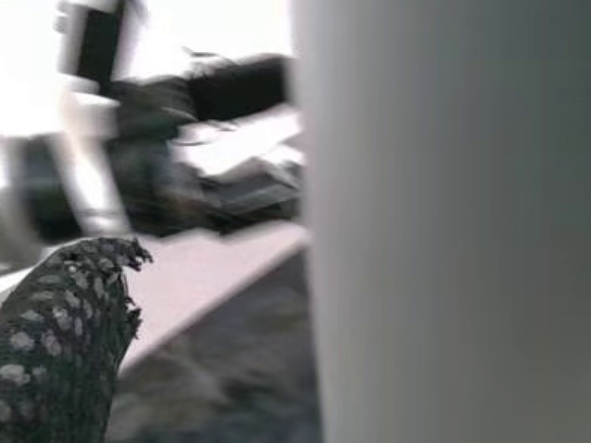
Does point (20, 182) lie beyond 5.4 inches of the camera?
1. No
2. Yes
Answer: 2.
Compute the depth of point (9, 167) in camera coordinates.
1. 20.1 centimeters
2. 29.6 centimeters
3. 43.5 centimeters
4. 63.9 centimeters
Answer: 1.
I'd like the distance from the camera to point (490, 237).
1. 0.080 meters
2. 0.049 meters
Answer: 2.
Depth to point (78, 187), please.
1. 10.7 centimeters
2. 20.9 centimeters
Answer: 2.
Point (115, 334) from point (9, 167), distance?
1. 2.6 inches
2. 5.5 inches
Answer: 2.
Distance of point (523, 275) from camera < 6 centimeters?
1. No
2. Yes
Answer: 2.
